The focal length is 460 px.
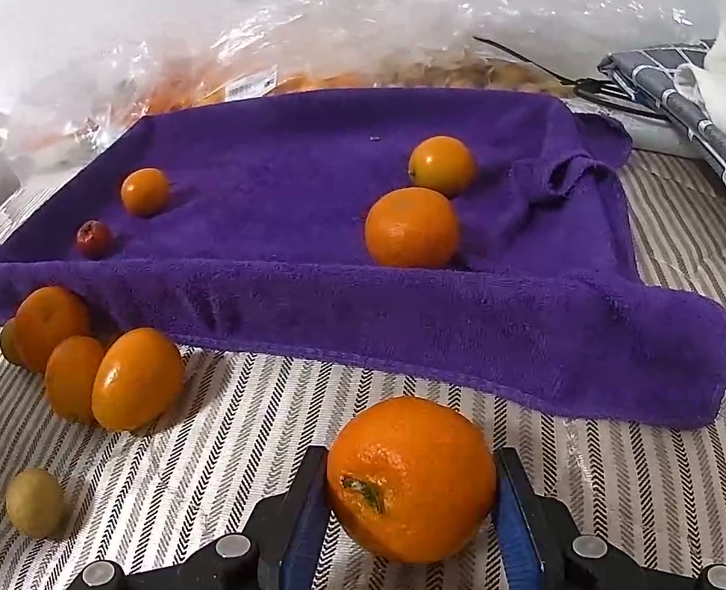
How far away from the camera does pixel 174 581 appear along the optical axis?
0.067 metres

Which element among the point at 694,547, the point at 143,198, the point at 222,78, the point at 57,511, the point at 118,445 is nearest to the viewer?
the point at 694,547

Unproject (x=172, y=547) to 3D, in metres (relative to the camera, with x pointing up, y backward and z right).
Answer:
(-0.077, -0.120, -0.062)

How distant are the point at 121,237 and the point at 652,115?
36.1 centimetres

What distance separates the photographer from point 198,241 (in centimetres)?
23.8

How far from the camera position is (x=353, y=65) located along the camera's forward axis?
1.171 feet

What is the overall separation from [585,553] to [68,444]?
185 mm

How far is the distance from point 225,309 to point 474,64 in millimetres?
297

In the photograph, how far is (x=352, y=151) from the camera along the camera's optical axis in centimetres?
29.4

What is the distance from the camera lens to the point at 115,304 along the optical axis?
7.20 inches

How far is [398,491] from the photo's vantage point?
89 millimetres

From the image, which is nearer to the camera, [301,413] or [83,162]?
[301,413]

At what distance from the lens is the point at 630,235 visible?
6.76 inches

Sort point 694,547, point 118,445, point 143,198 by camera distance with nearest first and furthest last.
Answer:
point 694,547 < point 118,445 < point 143,198

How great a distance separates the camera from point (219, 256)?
0.730ft

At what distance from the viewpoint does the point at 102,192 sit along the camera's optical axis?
29.6cm

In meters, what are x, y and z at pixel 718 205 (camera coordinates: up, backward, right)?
(0.064, -0.225, 0.222)

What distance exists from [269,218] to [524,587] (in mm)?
215

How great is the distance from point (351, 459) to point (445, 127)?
24.8 centimetres

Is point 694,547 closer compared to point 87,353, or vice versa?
point 694,547

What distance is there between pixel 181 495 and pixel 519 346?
120 millimetres

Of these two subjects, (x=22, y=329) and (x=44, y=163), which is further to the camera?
(x=44, y=163)

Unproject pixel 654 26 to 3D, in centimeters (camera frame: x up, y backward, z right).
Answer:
(22.0, -26.1, 21.7)
